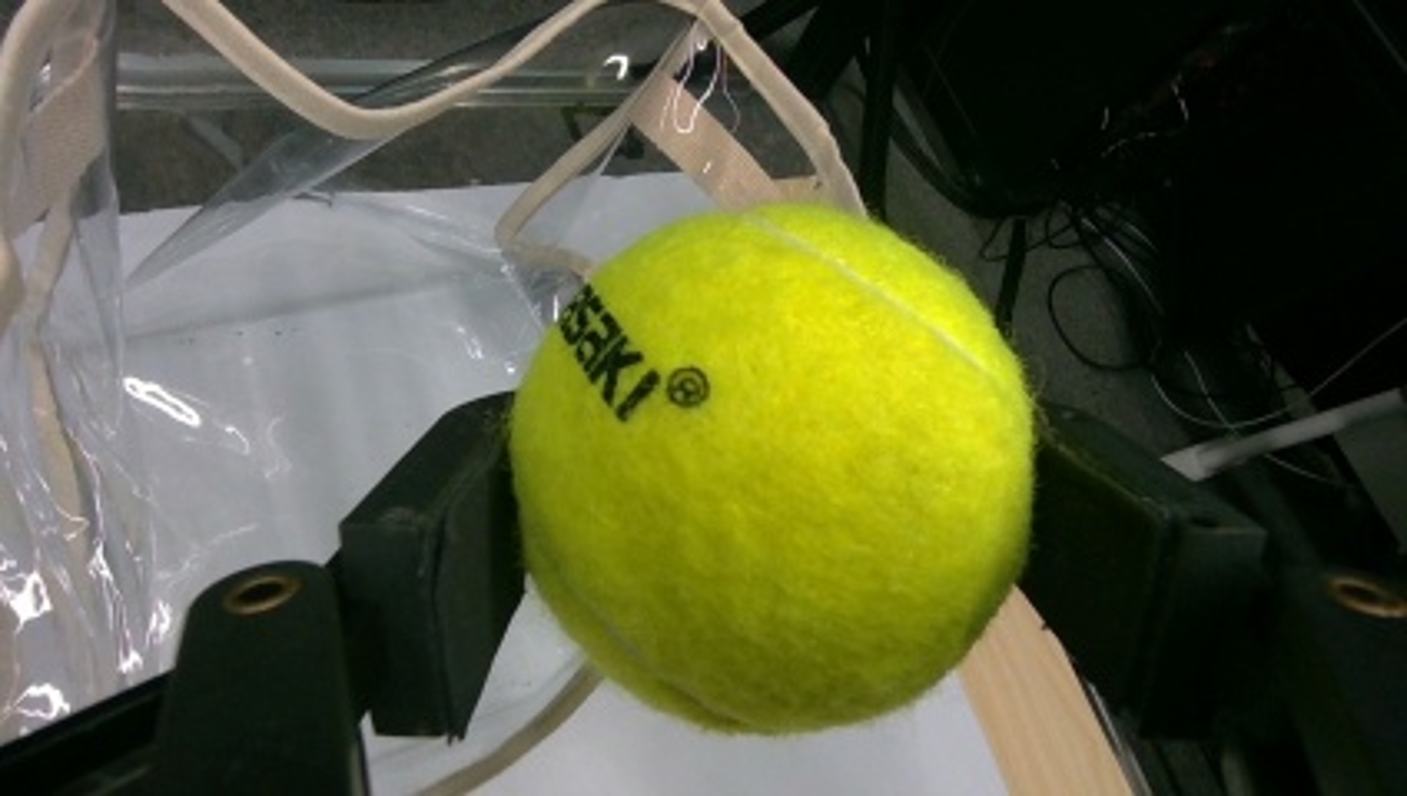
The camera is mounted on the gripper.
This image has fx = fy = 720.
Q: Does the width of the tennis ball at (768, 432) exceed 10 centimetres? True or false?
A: False.
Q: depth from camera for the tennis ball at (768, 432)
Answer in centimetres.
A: Around 6.9 centimetres.
